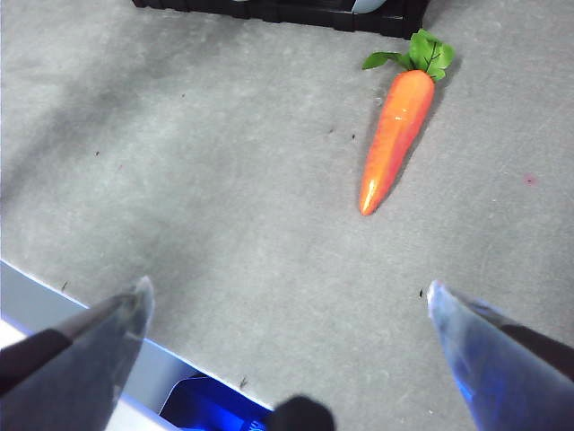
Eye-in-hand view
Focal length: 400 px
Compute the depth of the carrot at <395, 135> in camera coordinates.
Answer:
0.356 m
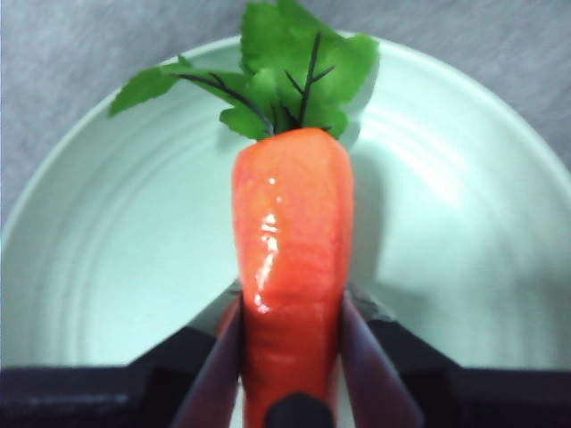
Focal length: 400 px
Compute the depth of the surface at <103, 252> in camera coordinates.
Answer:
0.167 m
